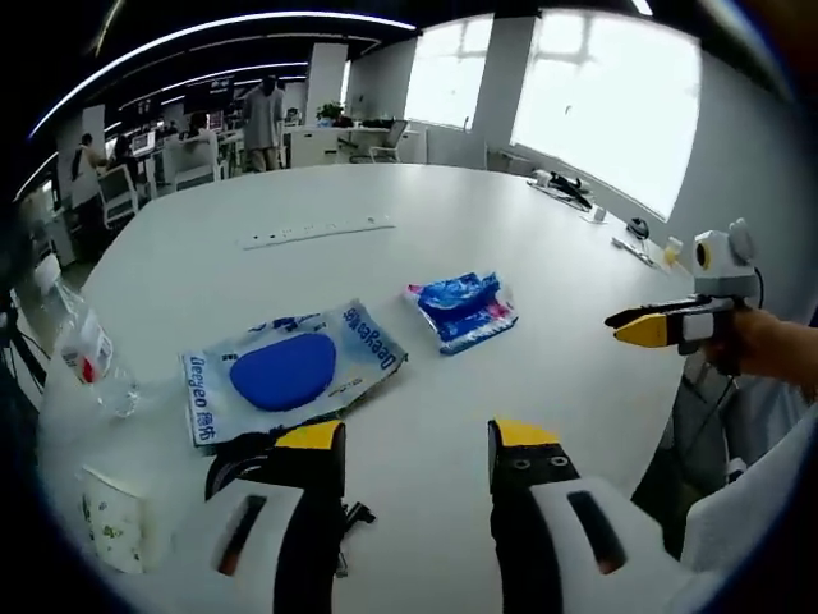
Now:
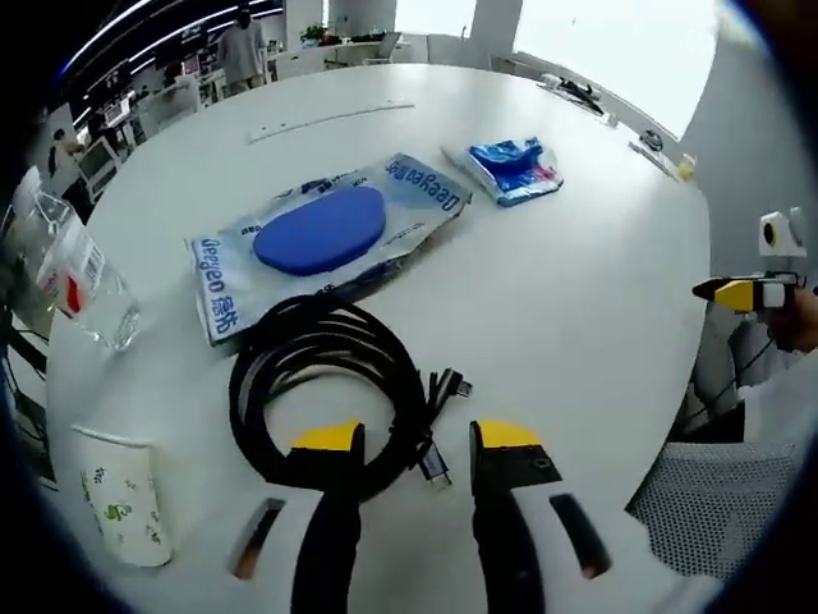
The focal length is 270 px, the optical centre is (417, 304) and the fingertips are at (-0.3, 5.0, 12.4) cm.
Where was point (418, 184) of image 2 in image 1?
[365, 339]
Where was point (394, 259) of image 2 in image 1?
[332, 412]
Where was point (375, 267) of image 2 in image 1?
[317, 416]
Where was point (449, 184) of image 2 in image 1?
[388, 343]
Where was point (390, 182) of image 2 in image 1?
[345, 330]
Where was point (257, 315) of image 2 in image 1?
[229, 435]
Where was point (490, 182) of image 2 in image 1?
[435, 332]
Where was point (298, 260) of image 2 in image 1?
[262, 397]
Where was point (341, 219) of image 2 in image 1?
[298, 365]
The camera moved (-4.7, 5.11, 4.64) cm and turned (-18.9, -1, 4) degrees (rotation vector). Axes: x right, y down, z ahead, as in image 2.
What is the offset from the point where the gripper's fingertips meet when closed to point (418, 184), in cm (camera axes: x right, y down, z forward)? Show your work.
Match in image 1: (365, 339)
Lens distortion: too large to triangulate
Depth ≈ 21.1 cm
Right of the camera ≈ 0.1 cm
Down from the camera ≈ -10.0 cm
Offset = (right, down, depth) - fingertips = (0.1, -10.0, 21.1) - (-0.3, 5.0, 12.4) = (0.4, -15.0, 8.7) cm
Between the fingers? no
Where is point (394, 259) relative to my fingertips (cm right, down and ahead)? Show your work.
Match in image 1: (332, 412)
Lens distortion: too large to triangulate
Depth ≈ 17.5 cm
Right of the camera = (x - centre x) * depth / focal length = (394 - 417) * 17.5 / 270 = -1.5 cm
Down from the camera = (y - centre y) * depth / focal length = (259 - 304) * 17.5 / 270 = -2.9 cm
Offset = (right, down, depth) - fingertips = (-1.5, -2.9, 17.5) - (-0.3, 5.0, 12.4) = (-1.2, -7.9, 5.1) cm
Between the fingers? no
